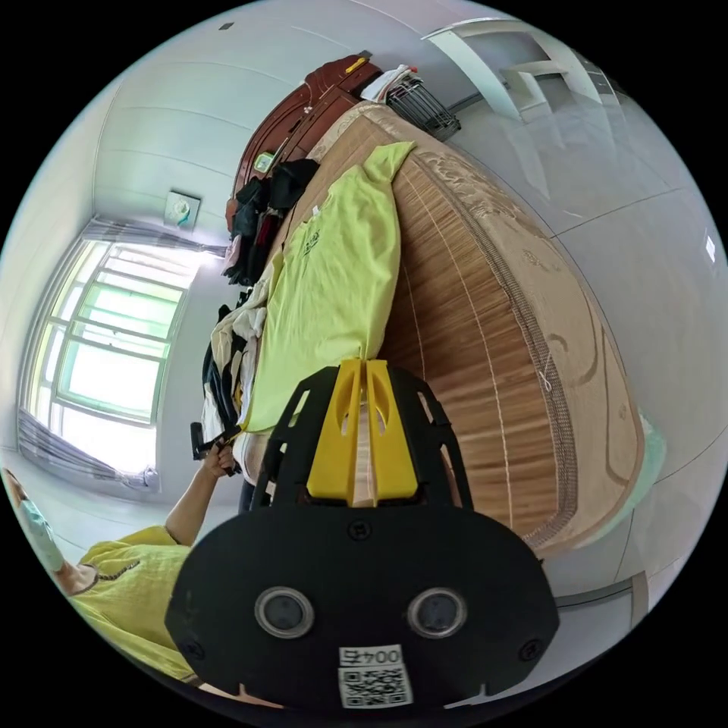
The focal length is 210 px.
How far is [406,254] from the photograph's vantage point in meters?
0.284

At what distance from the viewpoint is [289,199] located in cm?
119.3

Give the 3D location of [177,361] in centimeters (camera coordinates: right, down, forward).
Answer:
(-199.0, -8.9, 171.1)

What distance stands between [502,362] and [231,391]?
41.90 inches

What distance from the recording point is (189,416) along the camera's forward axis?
1.641m

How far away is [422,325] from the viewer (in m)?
0.243

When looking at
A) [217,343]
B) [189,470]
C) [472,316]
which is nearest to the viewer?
[472,316]

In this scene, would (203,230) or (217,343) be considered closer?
(217,343)

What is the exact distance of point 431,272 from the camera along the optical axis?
0.816 ft

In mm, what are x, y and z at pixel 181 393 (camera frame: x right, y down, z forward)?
(-1864, 239, 1661)

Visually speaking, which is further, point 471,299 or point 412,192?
point 412,192

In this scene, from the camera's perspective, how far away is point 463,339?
0.661 feet

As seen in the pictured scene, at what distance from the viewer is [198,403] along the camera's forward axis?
1739 mm

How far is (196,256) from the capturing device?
6.787 feet

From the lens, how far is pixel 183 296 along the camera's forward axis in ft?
6.239

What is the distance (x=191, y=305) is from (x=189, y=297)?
125 mm

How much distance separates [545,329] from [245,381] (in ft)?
3.275

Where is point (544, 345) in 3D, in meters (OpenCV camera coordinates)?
(0.149, -0.020, 0.136)

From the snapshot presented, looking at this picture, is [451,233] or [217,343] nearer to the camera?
[451,233]

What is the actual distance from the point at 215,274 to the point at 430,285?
3038 millimetres

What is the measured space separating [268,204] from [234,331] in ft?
3.990

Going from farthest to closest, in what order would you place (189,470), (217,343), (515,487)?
(189,470)
(217,343)
(515,487)

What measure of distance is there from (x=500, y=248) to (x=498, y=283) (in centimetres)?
4.8
